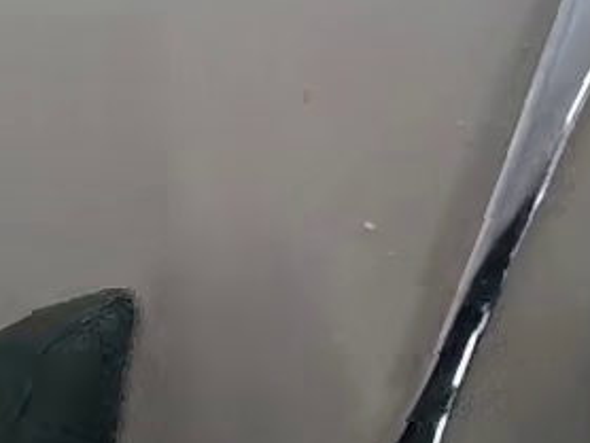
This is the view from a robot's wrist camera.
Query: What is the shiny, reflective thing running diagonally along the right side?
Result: It looks like a curved strip or edge of shiny metal, but I can't tell what it belongs to.
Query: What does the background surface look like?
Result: A plain, smooth grey-beige surface
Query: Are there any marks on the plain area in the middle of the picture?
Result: A few small pale specks
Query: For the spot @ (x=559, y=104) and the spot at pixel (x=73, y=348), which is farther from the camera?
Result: spot @ (x=559, y=104)
